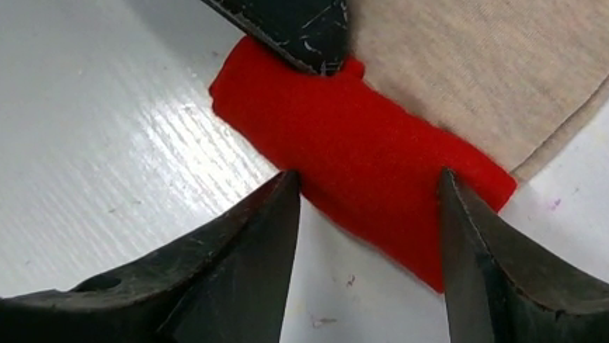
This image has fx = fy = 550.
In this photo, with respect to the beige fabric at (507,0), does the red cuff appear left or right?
Left.
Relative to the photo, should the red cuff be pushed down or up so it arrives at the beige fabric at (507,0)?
Up.
